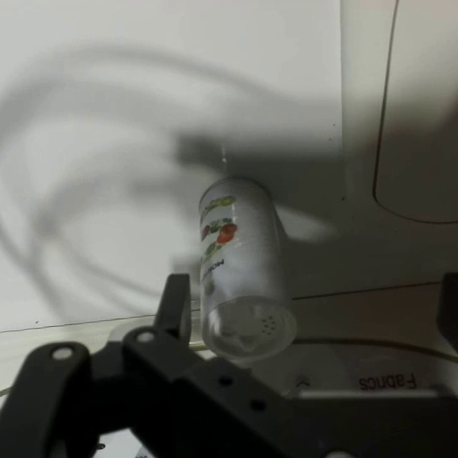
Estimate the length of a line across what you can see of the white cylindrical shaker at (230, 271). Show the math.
Physical size ≈ 3.8 cm
Edges: (199, 276), (283, 263)
Apparent size = √((283 − 199)² + (276 − 263)²) = 85 px
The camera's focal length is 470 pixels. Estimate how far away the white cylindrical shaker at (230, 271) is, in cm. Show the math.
Distance = focal length × physical size ÷ apparent size = 470 × 3.8 ÷ 85 = 21.0 cm
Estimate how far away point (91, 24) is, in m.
0.199
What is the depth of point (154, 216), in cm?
26.2
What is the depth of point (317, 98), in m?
0.222
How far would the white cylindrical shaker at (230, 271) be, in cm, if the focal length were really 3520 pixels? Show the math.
Distance = focal length × physical size ÷ apparent size = 3520 × 3.8 ÷ 85 = 157.4 cm
